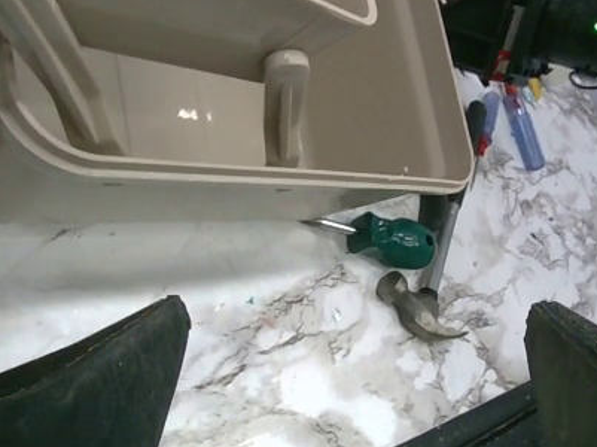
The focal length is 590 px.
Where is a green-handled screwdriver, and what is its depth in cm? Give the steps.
Pixel: (401, 243)
Endpoints: (366, 255), (373, 215)
Apparent span = √((373 - 366)² + (255 - 215)²) = 41 px
Physical span ≈ 2.7 cm
Distance from the camera = focal length · physical span / apparent span = 590 · 2.7 / 41 = 38.9 cm
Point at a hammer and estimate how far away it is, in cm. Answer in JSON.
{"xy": [417, 309], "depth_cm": 39.0}
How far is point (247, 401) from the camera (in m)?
0.295
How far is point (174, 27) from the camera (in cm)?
14.5
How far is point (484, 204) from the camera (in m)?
0.523
